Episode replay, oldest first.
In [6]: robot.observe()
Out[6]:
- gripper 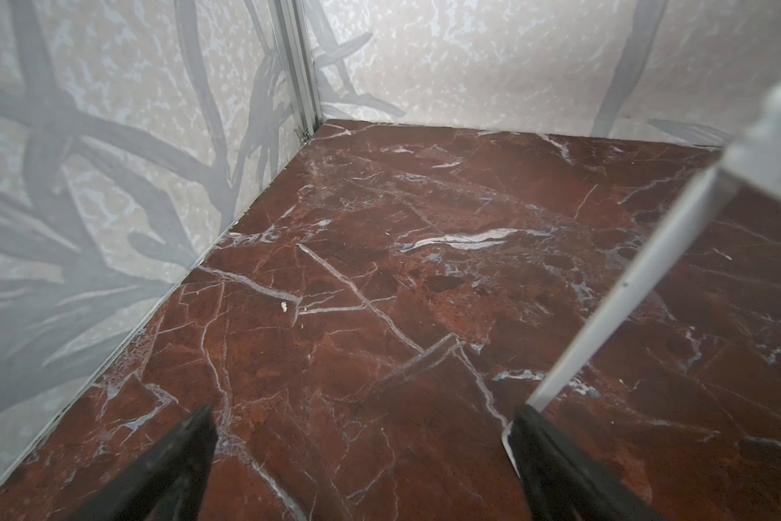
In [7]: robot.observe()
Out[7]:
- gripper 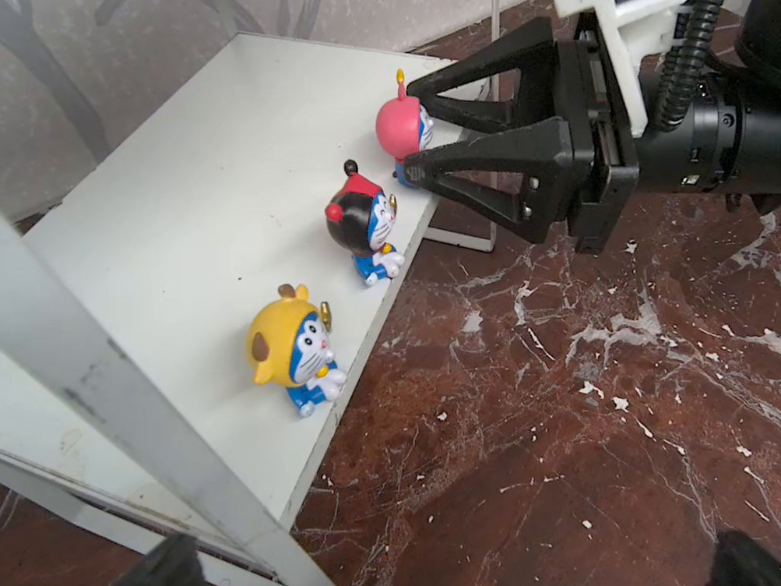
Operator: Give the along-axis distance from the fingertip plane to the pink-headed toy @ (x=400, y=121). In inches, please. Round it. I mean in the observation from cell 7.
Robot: Around 7 inches to go.
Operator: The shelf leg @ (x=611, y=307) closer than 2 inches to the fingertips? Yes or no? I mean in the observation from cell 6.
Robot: no
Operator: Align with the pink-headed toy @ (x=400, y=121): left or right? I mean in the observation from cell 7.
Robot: My answer: left.
